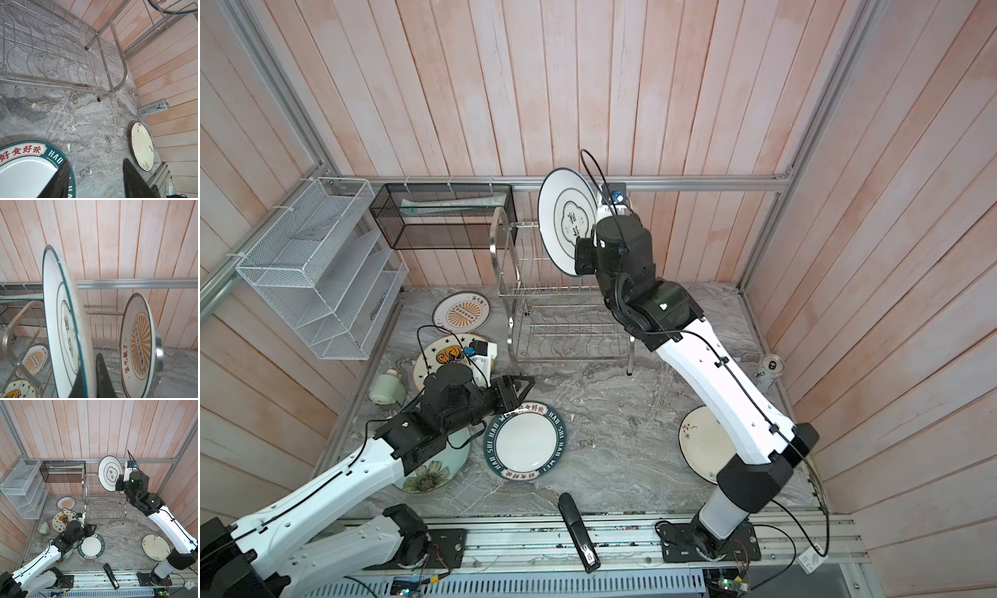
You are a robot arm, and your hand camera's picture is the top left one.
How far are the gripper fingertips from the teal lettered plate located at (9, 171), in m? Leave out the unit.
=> 0.20
